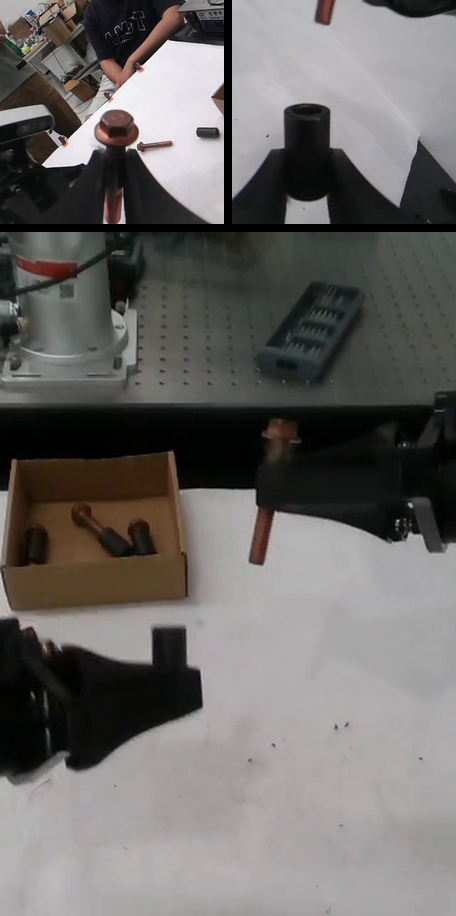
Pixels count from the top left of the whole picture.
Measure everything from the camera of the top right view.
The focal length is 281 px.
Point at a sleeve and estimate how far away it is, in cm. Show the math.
Position in the image: (308, 135)
Edges: (308, 103), (308, 200)
Size in pixels = 200 - 103 = 97 px
Real size: about 3.8 cm
Distance = focal length * real size / size in pixels = 281 * 3.8 / 97 = 11.0 cm
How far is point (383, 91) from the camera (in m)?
0.749
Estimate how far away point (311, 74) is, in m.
0.567
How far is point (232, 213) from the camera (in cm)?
7.2
